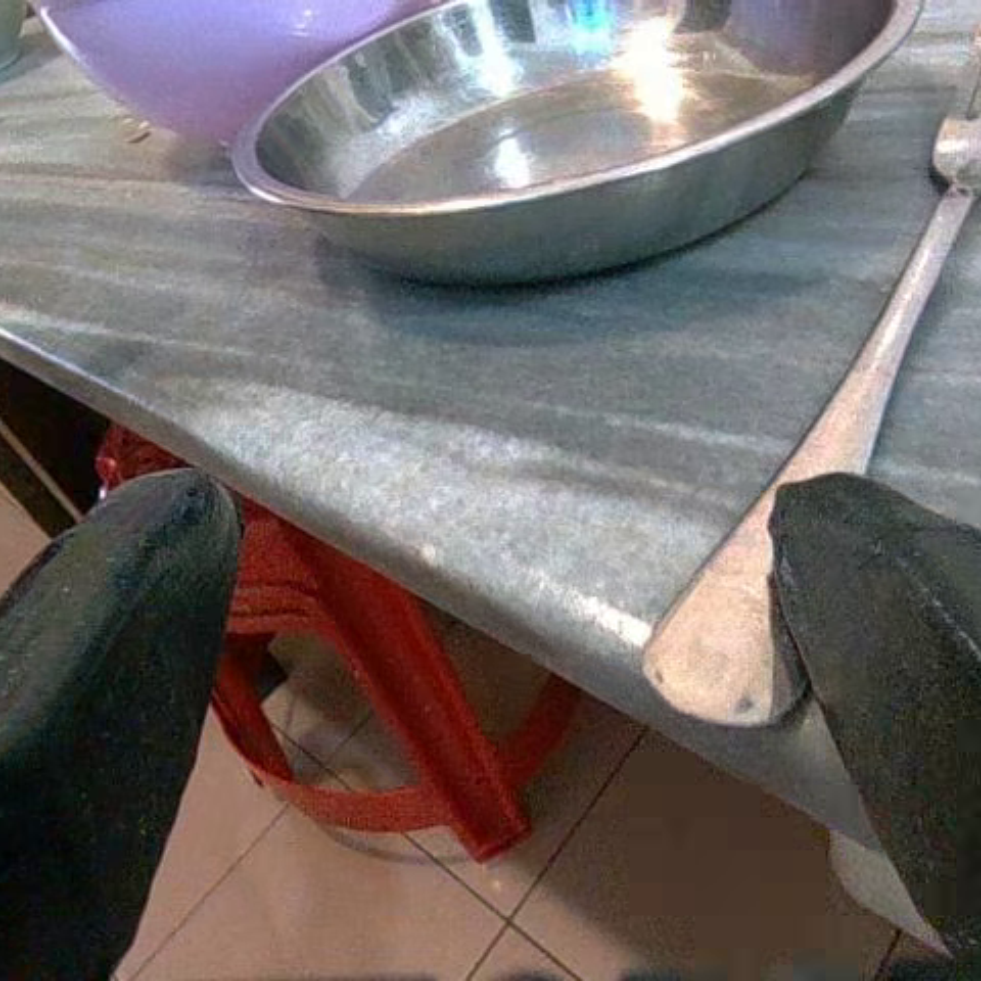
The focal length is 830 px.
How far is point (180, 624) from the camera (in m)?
0.079
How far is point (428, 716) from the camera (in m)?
0.656
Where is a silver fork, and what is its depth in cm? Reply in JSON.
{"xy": [714, 665], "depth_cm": 9.8}
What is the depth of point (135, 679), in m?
0.069
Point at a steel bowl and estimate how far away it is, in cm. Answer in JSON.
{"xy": [495, 142], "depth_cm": 22.6}
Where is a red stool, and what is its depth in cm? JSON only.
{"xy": [301, 587], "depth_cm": 56.7}
